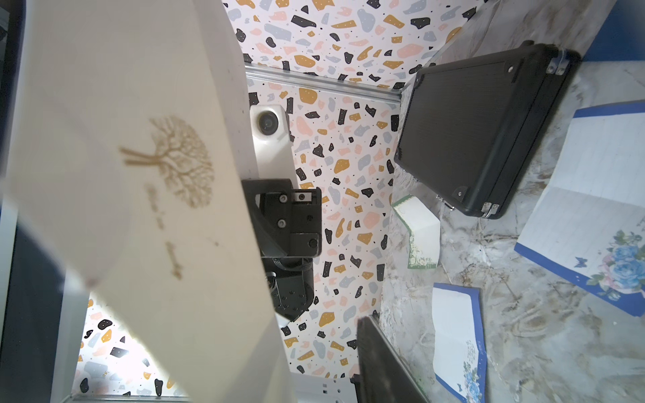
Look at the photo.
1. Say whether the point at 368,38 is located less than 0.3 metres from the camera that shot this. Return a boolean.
False
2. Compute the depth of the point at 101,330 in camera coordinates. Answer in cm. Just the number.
72.6
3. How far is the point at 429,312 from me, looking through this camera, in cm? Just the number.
48.0
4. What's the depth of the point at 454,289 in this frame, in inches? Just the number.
16.2
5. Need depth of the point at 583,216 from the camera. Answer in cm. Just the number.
24.1
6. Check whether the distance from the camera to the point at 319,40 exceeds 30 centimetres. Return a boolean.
True
